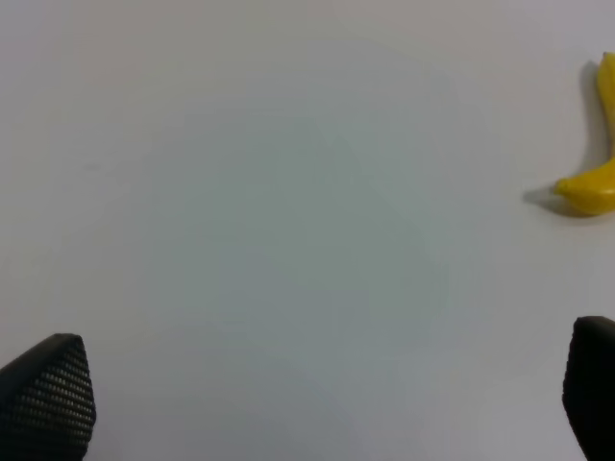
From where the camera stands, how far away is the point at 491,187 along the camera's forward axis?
1.482 feet

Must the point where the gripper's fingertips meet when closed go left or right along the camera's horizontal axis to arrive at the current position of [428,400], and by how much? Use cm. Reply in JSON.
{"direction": "right", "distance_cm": 6.8}

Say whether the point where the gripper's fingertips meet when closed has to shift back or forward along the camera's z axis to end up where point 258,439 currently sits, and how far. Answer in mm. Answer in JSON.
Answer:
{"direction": "forward", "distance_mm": 224}

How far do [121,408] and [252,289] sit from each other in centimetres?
10.8

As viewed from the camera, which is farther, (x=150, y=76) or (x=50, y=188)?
(x=150, y=76)

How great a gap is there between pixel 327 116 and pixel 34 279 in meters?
0.250

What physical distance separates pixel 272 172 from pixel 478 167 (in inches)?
6.35

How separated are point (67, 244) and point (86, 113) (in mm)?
120

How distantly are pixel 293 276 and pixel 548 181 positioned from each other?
21.5 centimetres

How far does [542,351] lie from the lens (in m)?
0.382

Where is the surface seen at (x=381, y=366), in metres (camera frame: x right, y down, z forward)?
(0.045, 0.085, 0.371)

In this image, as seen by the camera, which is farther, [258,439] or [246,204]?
[246,204]

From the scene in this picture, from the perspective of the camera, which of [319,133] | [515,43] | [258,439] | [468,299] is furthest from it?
[515,43]

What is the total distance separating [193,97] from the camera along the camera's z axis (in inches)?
19.07

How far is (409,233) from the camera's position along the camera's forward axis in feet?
1.396

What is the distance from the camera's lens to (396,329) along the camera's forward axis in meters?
0.385

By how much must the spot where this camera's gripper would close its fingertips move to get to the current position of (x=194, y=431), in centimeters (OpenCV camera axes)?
(-7.1, 8.9, 22.4)

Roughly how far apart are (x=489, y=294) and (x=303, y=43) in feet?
0.909

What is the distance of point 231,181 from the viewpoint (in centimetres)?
44.1

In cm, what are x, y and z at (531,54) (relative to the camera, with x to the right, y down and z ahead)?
(20.0, -16.1, 53.5)

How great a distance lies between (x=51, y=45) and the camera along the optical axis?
50.7 cm

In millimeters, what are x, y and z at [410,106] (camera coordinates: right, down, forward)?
(84, -106, 493)

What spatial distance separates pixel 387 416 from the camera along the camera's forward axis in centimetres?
35.5

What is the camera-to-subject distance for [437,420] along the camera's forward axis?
0.355m

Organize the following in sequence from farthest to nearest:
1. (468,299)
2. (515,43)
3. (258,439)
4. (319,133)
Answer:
(515,43) > (319,133) > (468,299) > (258,439)

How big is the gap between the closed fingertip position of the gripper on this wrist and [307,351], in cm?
25.8

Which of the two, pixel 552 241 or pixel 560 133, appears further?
pixel 560 133
